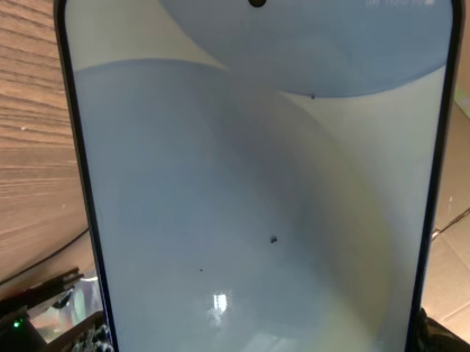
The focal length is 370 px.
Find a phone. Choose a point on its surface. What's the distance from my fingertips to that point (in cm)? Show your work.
Where the fingertips would meet: at (265, 331), depth ≈ 9.5 cm
Phone: at (259, 107), depth ≈ 6.9 cm
Ahead = object depth − fingertip depth = 6.9 − 9.5 = -2.6 cm
Right of the fingertips ≈ -0.1 cm
Down from the fingertips ≈ -5.2 cm
Straight-line distance = √(ahead² + right² + down²) = √((-2.6)² + (-0.1)² + (-5.2)²) = 5.8 cm
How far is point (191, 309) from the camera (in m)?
0.083
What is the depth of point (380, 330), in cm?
8.4
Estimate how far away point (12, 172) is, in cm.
25.8
